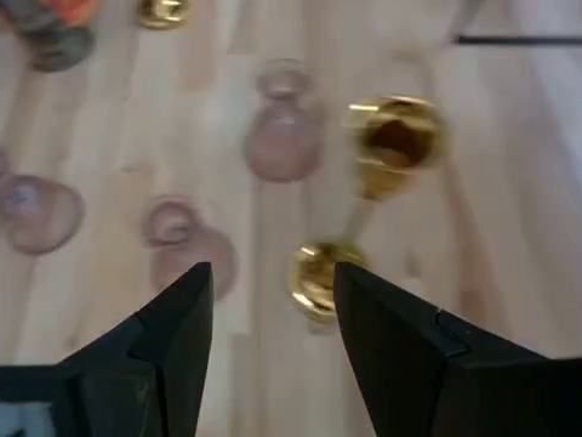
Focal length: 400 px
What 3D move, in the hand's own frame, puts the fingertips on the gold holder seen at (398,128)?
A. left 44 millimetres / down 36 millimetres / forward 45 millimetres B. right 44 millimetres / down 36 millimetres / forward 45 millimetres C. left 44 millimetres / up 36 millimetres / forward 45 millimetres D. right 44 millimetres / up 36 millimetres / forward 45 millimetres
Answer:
D
